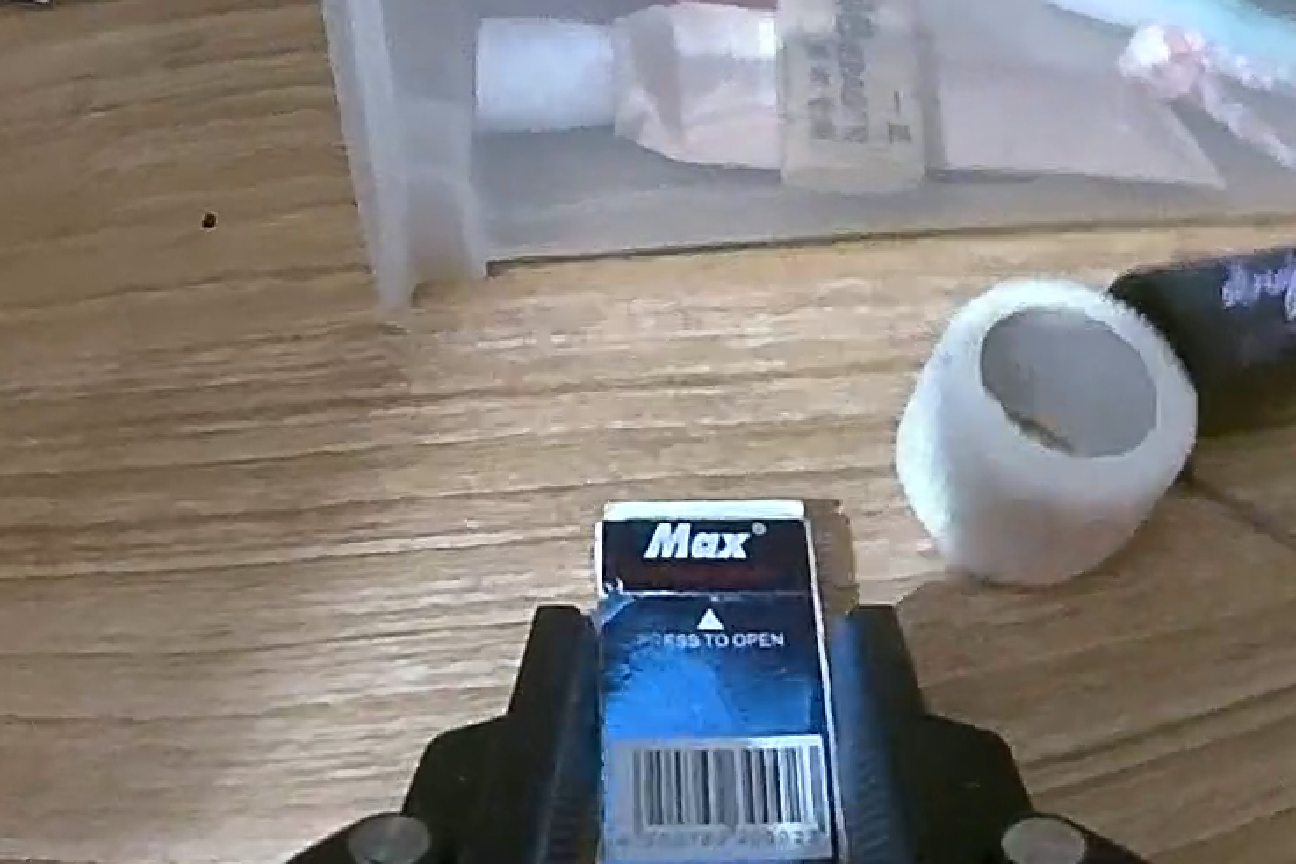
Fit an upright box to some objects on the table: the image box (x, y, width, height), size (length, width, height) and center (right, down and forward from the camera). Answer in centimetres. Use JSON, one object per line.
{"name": "white tape roll", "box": [896, 279, 300, 306], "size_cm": [3.9, 3.6, 2.5], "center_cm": [5.5, 0.3, 14.5]}

